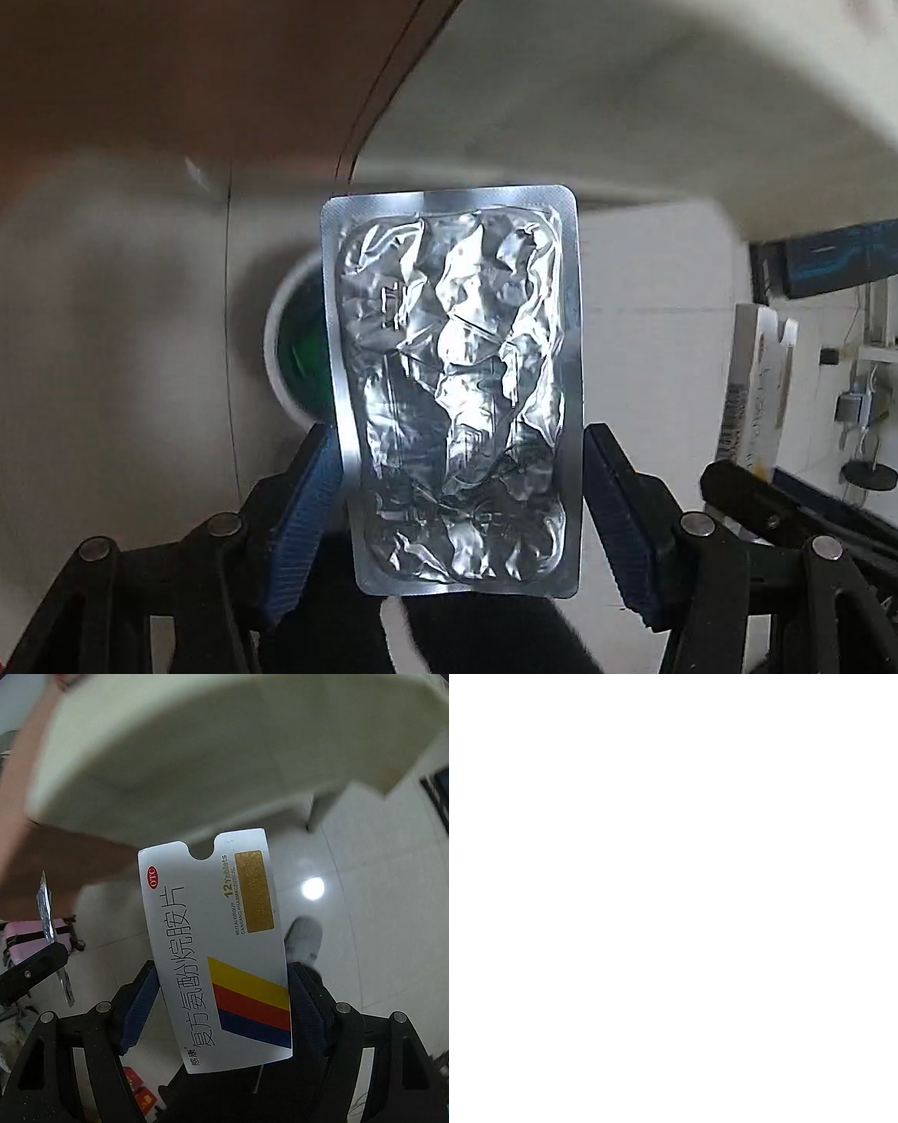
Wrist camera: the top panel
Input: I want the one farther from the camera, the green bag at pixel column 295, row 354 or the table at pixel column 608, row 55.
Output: The green bag
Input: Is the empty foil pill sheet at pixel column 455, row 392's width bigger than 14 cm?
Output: No
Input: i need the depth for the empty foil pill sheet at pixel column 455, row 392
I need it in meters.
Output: 0.128 m
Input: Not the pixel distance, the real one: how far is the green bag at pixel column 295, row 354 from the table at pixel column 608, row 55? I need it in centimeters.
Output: 54.4 cm
